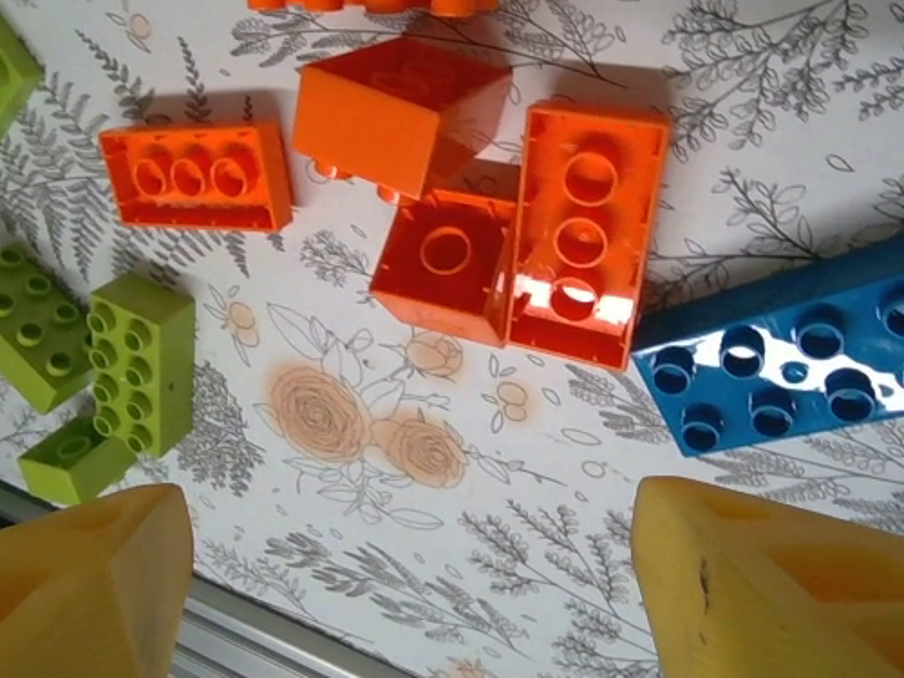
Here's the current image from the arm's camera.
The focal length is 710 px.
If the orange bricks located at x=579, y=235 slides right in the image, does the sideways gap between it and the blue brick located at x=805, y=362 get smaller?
yes
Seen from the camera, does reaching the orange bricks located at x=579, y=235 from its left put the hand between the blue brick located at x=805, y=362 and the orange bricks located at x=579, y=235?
no
